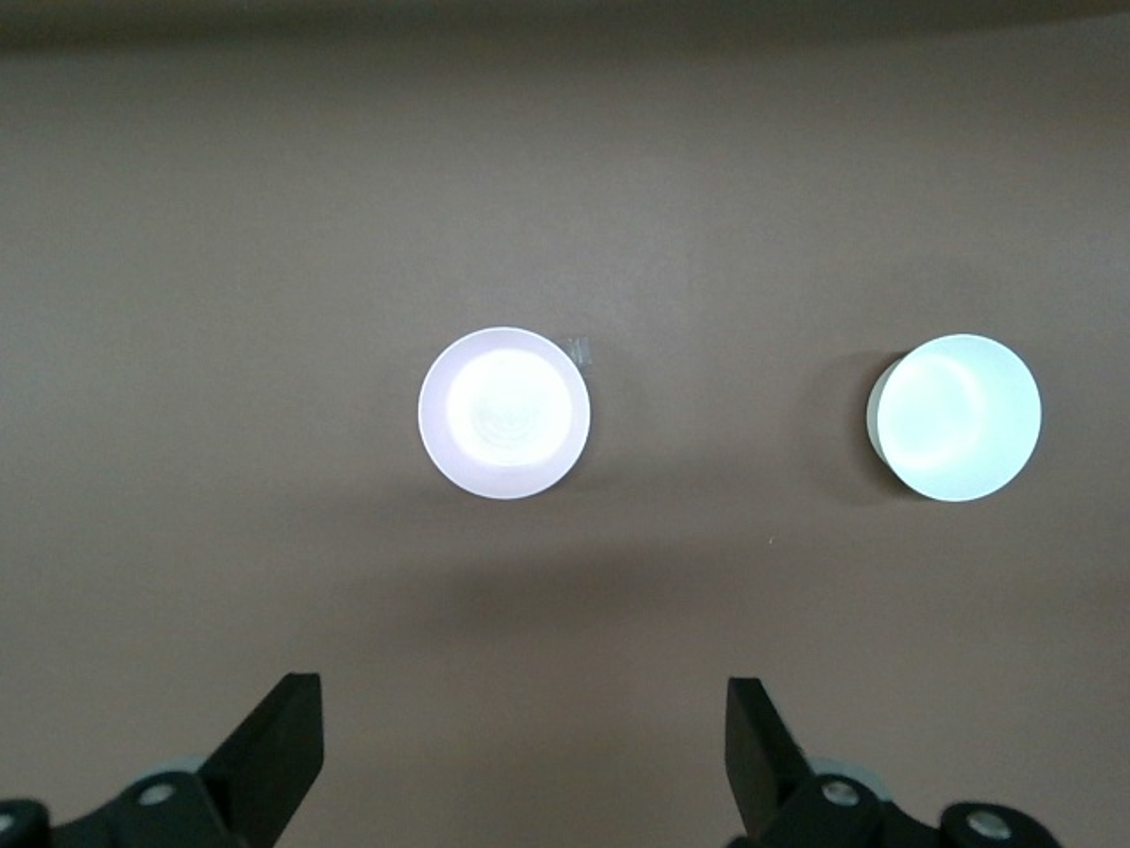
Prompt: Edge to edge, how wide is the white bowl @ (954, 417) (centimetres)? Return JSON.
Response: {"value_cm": 12.4}

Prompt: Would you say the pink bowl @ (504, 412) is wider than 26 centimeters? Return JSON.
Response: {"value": false}

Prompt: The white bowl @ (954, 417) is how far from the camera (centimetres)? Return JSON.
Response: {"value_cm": 51.4}

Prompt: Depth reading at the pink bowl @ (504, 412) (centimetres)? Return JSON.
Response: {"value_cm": 52.1}

